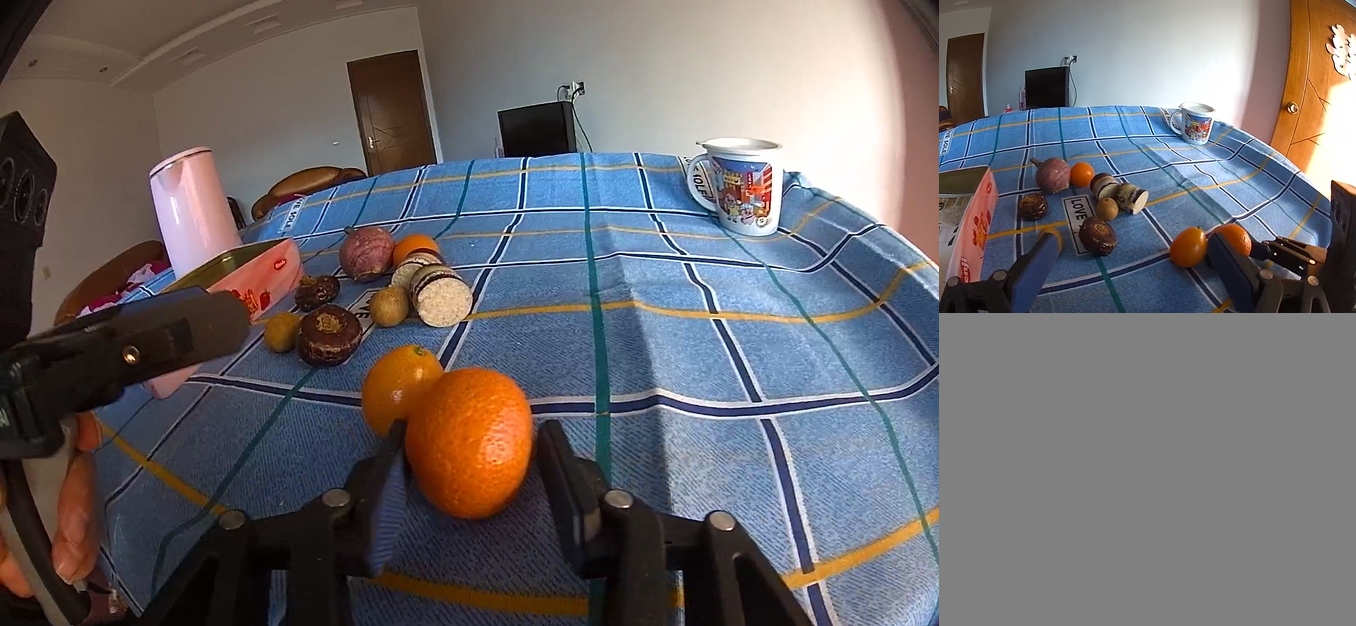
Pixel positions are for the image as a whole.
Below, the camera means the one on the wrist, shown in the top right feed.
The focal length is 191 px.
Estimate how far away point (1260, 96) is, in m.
0.831
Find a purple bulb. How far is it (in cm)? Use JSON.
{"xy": [1052, 174], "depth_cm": 22.1}
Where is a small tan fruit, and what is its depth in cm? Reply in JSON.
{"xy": [1107, 209], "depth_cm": 20.7}
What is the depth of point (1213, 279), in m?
0.157
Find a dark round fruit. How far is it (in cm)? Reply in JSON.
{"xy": [1097, 235], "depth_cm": 16.4}
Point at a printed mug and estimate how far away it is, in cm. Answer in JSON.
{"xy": [1196, 123], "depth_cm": 44.4}
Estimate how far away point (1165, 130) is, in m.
0.511
